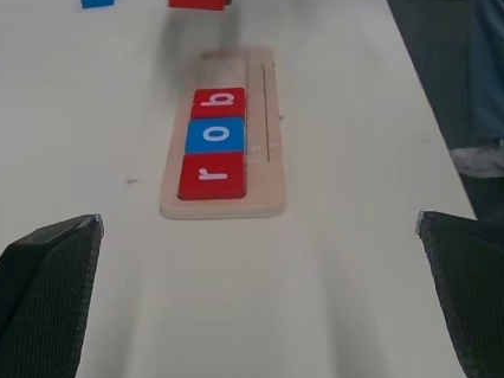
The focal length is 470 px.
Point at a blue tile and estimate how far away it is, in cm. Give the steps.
Position in the image: (211, 135)
Endpoints: (187, 135), (244, 135)
Apparent size = 244 − 187 = 57 px
Real size ≈ 3.2 cm
Depth = focal length × real size / apparent size = 470 × 3.2 / 57 = 26.4 cm
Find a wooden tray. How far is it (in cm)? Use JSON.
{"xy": [247, 68], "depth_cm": 33.0}
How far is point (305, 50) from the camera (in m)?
0.348
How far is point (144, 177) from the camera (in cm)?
25.4
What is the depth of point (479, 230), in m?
0.085
